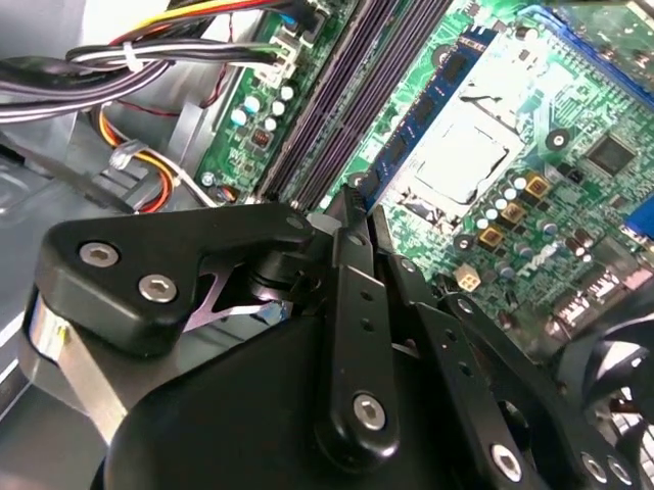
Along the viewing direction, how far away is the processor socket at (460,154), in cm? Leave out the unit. 21.1
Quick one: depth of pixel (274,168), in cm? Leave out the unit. 21.6
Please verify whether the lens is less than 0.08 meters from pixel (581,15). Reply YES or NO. NO
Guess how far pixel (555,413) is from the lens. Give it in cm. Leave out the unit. 8.8
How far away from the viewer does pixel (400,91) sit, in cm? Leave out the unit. 20.0
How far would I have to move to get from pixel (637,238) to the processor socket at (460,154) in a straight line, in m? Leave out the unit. 0.120
